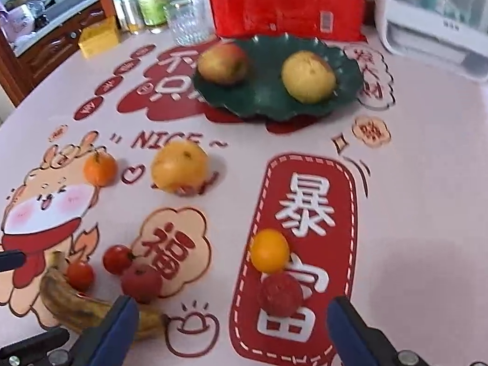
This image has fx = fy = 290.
The arm nudges the apple directly toward the yellow pear. In which image direction does the apple move, left or right? Format: JSON
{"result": "right"}
If the lens is focused on the red fruit at (x=280, y=293), should I tell the photographer to turn the focus nearer or farther to sharpen the apple? Format: JSON
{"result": "farther"}
If the frame were rotated by one half-turn, where would the yellow pear sit relative to the apple, right or left? Format: JSON
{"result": "left"}
If the red fruit at (x=280, y=293) were perfectly sharp in this shot, would any blur on the apple come from it being behind the focus or in front of the focus? Format: JSON
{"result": "behind the focus"}
